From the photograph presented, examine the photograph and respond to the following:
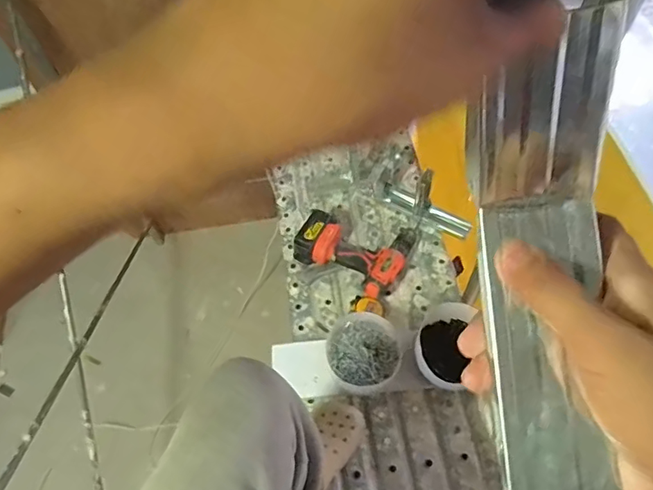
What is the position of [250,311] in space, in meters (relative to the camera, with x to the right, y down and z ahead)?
(-0.364, 0.320, 2.448)

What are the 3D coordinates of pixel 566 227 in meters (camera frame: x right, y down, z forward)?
(0.108, -0.008, 0.230)

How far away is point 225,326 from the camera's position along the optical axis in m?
2.396

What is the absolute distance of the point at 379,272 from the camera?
1.107 m

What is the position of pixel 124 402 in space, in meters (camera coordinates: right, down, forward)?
(-0.881, 0.688, 2.229)

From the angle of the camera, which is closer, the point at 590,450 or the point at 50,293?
the point at 590,450

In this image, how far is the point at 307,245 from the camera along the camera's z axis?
1136 millimetres

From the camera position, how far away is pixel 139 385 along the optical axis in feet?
7.417

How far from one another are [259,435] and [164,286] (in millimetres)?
1943

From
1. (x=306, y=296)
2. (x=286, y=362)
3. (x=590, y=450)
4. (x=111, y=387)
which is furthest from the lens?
(x=111, y=387)

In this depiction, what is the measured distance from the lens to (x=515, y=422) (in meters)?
0.229

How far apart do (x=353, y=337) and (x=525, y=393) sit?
799mm

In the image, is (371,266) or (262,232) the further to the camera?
(262,232)

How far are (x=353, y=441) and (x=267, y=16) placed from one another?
924 millimetres

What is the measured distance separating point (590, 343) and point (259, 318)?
235.3cm

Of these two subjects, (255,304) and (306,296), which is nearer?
(306,296)

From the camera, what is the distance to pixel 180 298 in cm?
233.4

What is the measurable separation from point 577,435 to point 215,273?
87.38 inches

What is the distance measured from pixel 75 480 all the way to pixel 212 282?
0.983 metres

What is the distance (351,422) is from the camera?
0.945 metres

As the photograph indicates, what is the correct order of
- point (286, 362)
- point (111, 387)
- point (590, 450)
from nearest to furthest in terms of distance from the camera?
point (590, 450) < point (286, 362) < point (111, 387)

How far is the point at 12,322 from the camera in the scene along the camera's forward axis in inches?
94.81

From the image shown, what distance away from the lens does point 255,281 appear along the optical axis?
2378mm
